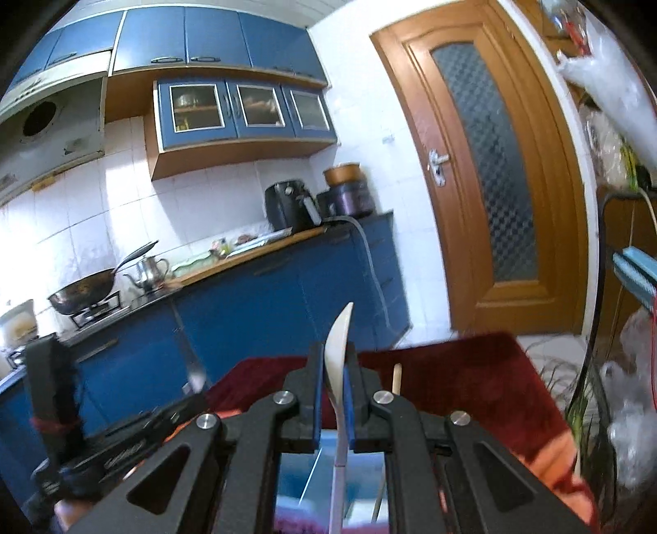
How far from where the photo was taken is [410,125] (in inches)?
42.10

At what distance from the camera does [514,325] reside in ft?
3.524

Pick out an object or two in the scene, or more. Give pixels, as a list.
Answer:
- white spoon (338, 349)

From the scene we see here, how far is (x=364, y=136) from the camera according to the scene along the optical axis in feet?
4.339

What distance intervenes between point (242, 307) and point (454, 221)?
1044 millimetres

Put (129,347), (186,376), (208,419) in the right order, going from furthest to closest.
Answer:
(186,376), (129,347), (208,419)

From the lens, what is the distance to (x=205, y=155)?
97.1 centimetres

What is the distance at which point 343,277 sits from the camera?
1.150 meters

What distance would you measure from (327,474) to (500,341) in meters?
0.340

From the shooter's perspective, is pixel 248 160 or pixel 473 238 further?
pixel 248 160

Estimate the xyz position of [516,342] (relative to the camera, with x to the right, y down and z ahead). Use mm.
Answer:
(304, 92, 319)

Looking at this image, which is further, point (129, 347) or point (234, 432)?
point (129, 347)

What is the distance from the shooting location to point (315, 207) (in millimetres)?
1167

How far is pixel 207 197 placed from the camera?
45.60 inches

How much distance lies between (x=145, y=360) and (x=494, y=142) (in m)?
1.599

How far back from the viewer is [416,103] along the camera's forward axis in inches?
37.98

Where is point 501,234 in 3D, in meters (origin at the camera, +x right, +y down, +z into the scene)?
(0.840, -0.250, 1.006)

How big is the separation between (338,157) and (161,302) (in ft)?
4.495
